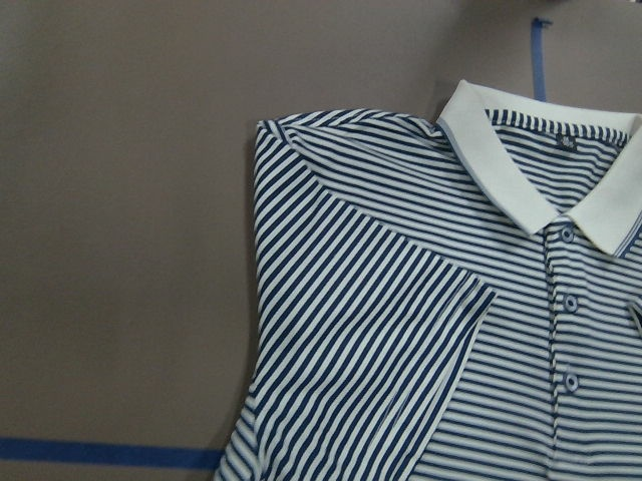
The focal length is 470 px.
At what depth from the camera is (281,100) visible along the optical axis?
0.306 metres

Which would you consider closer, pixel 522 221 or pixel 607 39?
pixel 522 221

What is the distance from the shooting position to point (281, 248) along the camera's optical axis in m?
0.272

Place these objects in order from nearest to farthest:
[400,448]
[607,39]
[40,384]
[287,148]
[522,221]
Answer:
[40,384]
[400,448]
[287,148]
[522,221]
[607,39]

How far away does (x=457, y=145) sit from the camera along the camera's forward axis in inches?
12.55

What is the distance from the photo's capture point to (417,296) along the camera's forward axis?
0.279m

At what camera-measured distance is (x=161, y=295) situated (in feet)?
0.827

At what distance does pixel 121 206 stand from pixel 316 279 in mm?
117

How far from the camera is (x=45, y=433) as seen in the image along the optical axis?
0.728 feet

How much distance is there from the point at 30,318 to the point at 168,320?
67mm

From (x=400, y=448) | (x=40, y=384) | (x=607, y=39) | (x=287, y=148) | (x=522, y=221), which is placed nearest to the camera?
(x=40, y=384)

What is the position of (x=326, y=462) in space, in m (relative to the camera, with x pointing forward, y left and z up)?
(0.241, -0.003, -0.114)

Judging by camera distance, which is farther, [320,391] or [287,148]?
[287,148]

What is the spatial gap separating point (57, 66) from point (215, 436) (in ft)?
0.766

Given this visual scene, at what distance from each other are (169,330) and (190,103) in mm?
140

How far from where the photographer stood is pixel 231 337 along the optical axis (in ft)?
0.834

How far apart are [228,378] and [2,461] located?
0.355 ft

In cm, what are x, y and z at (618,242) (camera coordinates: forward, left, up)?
(32.4, -20.7, 0.1)

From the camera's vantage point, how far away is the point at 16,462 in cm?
21.6

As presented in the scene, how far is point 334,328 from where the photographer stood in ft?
0.866

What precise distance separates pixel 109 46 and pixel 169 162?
0.287 feet

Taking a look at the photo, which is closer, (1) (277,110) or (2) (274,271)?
(2) (274,271)

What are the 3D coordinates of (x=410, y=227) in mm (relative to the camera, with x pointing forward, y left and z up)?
(294, -56, 10)
